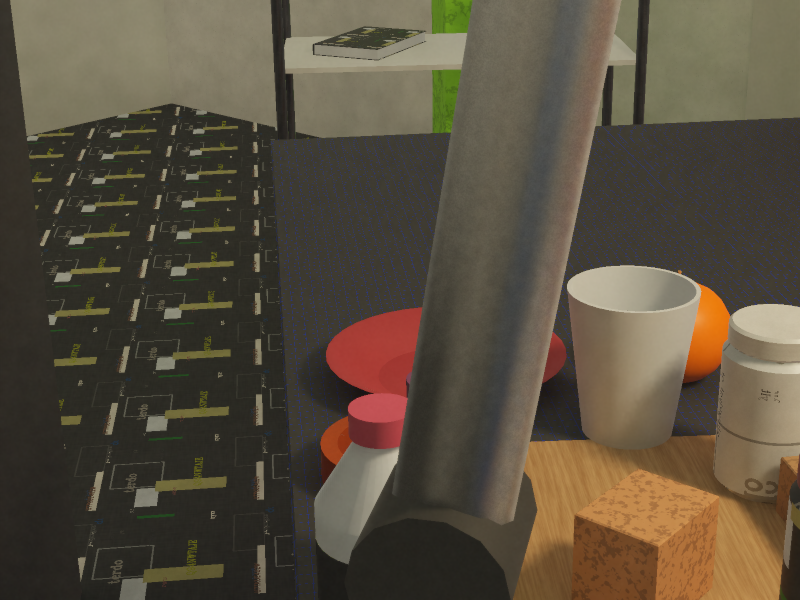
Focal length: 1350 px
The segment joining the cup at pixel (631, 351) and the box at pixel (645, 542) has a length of two hundred two millimetres.
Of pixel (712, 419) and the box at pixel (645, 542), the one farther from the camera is pixel (712, 419).
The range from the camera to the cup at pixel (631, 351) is eight hundred sixty-two millimetres.
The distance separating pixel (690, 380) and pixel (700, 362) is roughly twenty-one millimetres.
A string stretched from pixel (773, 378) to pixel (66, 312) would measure two thousand two hundred eighty millimetres.
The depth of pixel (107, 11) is four thousand four hundred three millimetres.
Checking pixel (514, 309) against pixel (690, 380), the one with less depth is pixel (514, 309).
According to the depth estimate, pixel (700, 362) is nine hundred fifty-nine millimetres from the camera.
